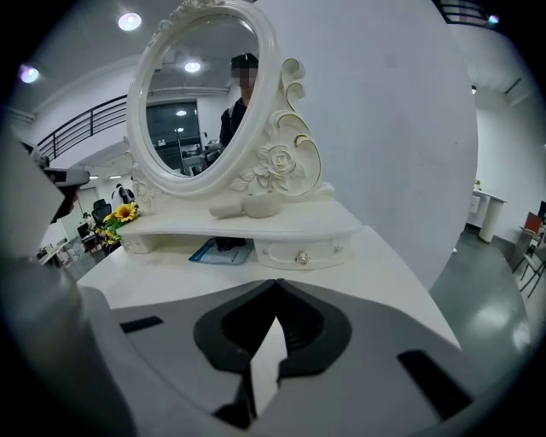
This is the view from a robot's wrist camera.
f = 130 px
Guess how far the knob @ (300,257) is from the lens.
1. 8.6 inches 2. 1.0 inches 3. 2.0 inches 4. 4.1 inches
1
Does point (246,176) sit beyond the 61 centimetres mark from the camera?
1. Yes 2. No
2
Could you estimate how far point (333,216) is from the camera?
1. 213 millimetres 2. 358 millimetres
1
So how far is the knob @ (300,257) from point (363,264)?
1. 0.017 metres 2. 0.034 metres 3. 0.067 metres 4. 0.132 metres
4
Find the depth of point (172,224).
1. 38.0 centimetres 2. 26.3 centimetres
2
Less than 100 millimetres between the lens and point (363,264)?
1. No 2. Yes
1
